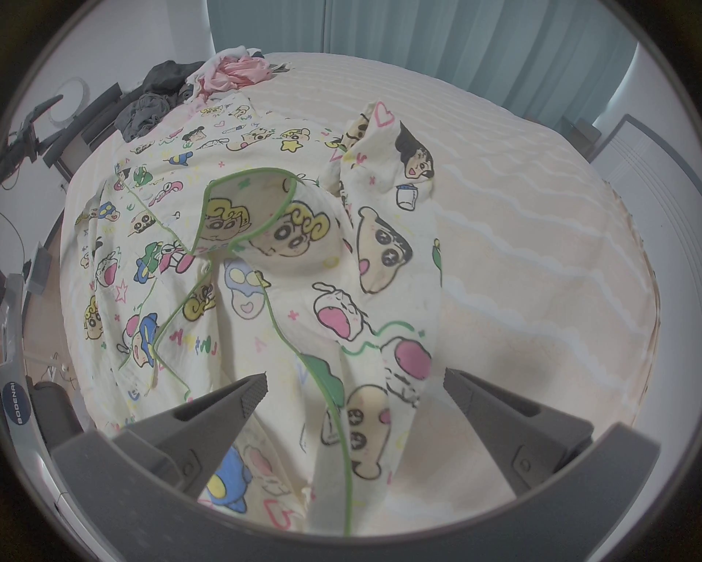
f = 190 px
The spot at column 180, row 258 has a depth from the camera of 13 cm.
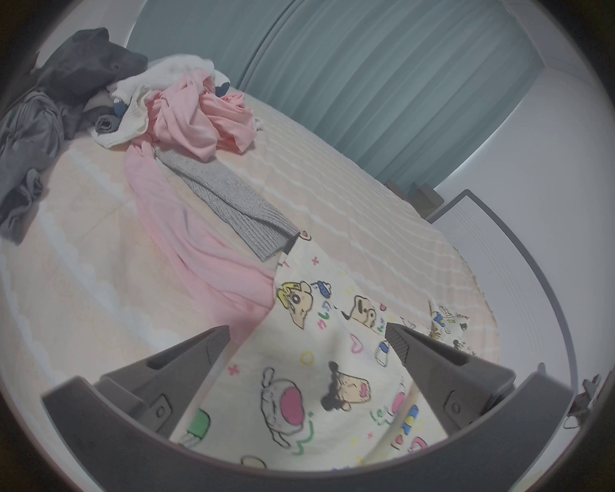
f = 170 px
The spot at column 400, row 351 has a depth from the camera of 7 cm.
